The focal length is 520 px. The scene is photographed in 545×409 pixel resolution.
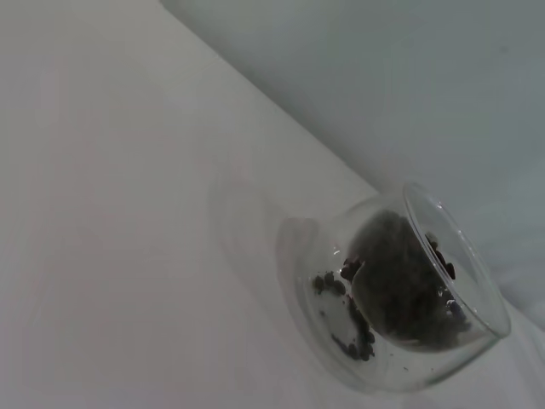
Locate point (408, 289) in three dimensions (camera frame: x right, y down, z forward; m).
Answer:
(0.064, 0.037, 0.235)

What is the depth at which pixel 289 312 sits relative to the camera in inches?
10.13

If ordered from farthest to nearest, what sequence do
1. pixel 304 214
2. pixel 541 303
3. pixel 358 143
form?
pixel 541 303, pixel 358 143, pixel 304 214

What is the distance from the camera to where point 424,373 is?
0.270 m

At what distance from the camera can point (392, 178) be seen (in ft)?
1.624

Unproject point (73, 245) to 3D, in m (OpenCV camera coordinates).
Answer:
(-0.065, 0.013, 0.177)

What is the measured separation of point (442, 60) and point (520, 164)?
0.501 ft

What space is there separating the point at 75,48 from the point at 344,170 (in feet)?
0.873

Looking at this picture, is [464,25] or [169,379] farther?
[464,25]

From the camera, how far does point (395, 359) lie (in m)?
0.269

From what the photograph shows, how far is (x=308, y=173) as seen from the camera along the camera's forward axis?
0.383 m

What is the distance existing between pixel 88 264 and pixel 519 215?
49.0 cm

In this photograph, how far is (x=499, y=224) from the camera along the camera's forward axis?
21.79 inches

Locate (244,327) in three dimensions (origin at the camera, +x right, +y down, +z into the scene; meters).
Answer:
(-0.009, 0.052, 0.224)

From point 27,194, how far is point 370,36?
0.953 feet

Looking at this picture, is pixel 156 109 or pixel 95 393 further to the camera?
pixel 156 109

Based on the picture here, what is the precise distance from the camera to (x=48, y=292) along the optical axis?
0.523ft

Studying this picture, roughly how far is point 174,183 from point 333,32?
0.670 feet

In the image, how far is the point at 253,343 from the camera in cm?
22.2

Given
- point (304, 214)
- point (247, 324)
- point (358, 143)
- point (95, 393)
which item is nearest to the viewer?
point (95, 393)

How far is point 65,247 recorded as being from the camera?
0.570 feet

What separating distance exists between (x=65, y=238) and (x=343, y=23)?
277 mm

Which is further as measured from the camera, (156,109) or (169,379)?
(156,109)
